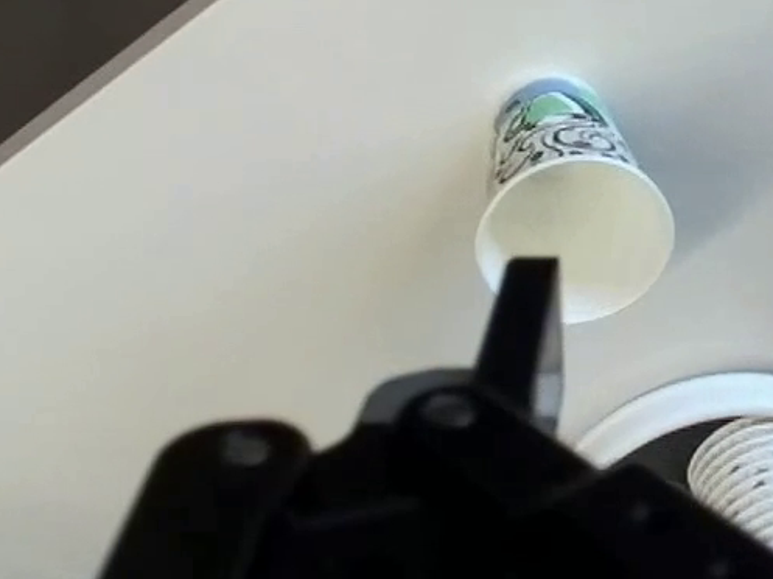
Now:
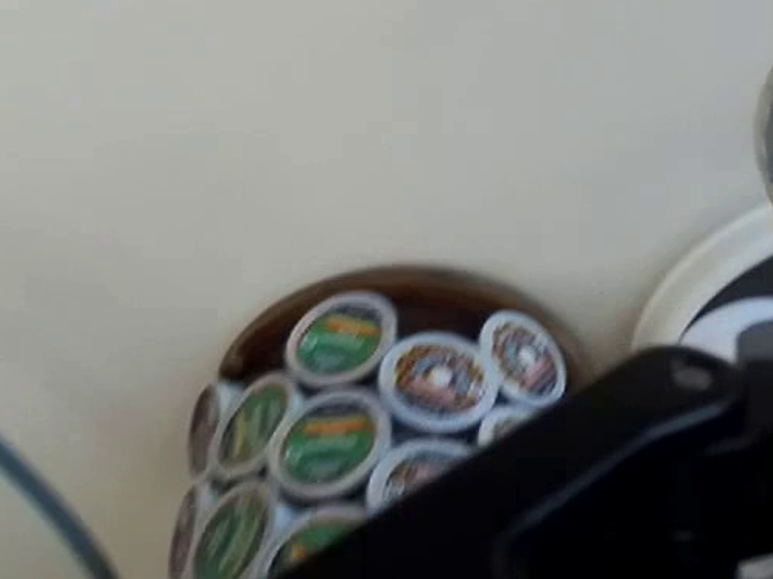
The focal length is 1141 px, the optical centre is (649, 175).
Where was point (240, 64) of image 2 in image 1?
[188, 380]
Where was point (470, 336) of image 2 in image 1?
hidden
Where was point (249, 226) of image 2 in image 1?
hidden
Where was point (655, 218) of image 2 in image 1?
hidden
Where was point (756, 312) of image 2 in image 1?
hidden
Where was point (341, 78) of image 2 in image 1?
[267, 377]
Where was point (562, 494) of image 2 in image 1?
on the gripper
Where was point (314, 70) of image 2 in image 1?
[246, 375]
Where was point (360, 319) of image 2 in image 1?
hidden
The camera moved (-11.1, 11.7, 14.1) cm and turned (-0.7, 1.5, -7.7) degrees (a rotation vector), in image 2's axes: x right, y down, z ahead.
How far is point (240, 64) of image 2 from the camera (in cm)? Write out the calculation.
Same point in image 1: (188, 380)
Lens distortion: small
With the camera's turn undone = (188, 380) rotated by (0.7, -1.5, 7.7) degrees = (131, 302)
Parallax in y = 302 - 64 = 238 px
Pixels from centre = 302 - 175 = 127 px
Depth = (focal length · move down - pixels from centre · move ahead) / parallax = (1141 · 11.7 - 127 · 14.1) / 238 = (13349.7 - 1790.7) / 238 = 11559 / 238 = 48.6 cm
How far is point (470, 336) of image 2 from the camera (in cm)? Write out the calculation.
Same point in image 1: hidden, so can't triangulate
Estimated depth ≈ 50.6 cm
